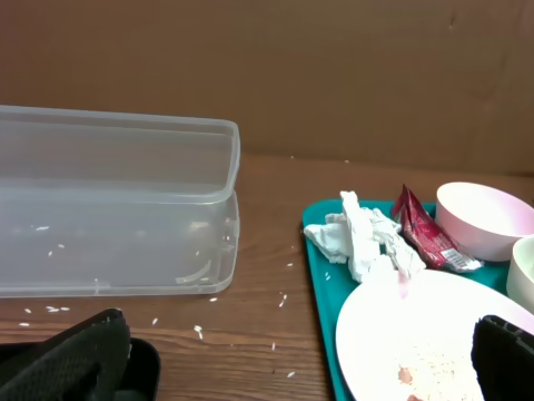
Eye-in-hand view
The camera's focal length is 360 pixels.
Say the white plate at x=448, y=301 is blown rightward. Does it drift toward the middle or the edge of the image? The edge
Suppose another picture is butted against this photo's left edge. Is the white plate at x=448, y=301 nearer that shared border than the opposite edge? No
